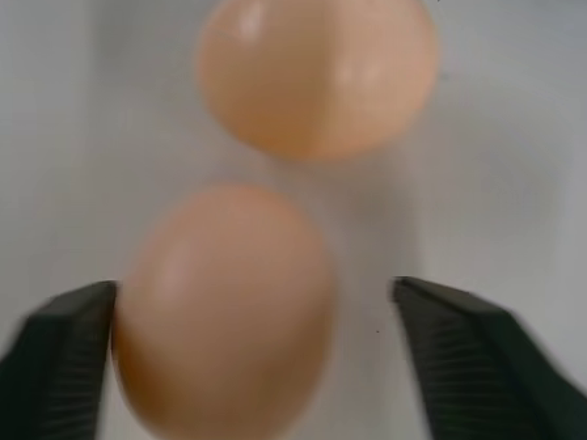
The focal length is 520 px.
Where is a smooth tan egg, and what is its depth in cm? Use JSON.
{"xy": [223, 313], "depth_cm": 8.1}
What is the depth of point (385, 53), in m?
0.100
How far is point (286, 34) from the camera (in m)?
0.100
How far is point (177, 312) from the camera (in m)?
0.083
